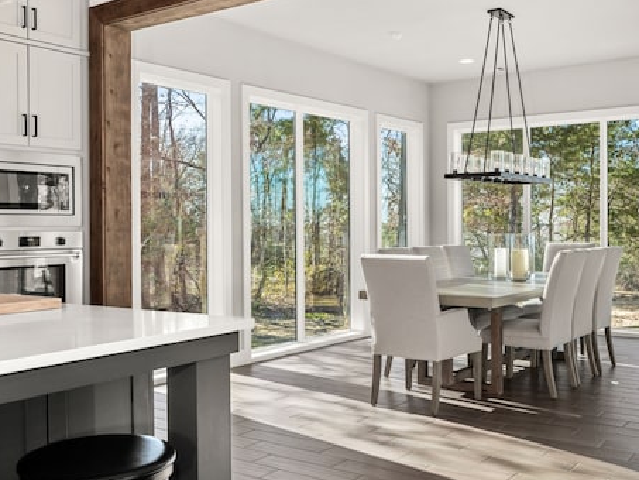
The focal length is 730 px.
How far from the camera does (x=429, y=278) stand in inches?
164

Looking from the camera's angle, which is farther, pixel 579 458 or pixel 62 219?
pixel 62 219

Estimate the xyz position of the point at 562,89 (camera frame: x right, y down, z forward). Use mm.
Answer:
(2484, -1539, 7312)

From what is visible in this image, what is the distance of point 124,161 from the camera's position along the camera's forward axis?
439 centimetres

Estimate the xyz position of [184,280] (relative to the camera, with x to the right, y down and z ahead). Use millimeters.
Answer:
(-1028, 306, 5652)

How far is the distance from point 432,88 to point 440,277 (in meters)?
3.13

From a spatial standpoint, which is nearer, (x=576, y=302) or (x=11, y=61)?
(x=11, y=61)

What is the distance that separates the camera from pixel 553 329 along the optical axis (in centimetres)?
456

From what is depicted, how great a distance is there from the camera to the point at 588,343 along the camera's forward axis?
5.18m

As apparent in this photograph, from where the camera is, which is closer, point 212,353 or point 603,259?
point 212,353

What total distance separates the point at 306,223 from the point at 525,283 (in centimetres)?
219

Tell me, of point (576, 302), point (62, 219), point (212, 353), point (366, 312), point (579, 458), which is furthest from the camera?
point (366, 312)

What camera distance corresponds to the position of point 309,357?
20.2 feet

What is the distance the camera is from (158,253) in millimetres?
5460

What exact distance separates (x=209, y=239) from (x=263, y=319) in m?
0.90

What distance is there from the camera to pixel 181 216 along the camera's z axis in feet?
18.5

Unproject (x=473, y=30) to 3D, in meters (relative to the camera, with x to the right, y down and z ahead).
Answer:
(1.27, -1.73, 5.92)

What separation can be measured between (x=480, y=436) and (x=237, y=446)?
4.14 feet

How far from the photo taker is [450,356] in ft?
14.2

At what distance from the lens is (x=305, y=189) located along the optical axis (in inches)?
265

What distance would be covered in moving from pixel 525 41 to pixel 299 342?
10.9 feet

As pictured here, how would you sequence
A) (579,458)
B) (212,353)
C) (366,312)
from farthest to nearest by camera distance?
(366,312) > (579,458) > (212,353)

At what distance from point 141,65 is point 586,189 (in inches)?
180
